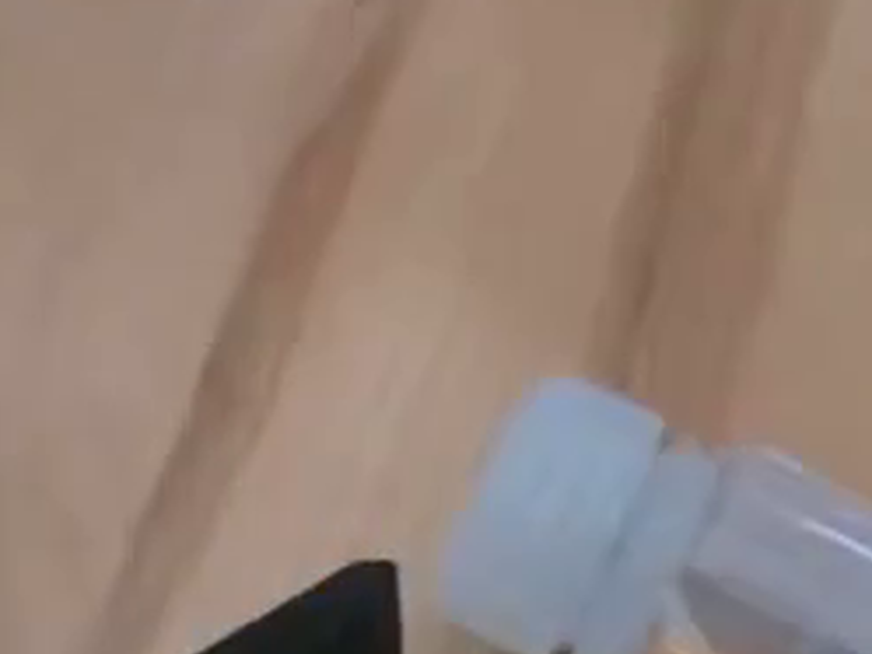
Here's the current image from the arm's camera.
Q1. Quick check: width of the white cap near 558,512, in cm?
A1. 1.9 centimetres

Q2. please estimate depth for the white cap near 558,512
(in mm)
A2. 137 millimetres

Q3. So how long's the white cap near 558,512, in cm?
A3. 3.4 centimetres

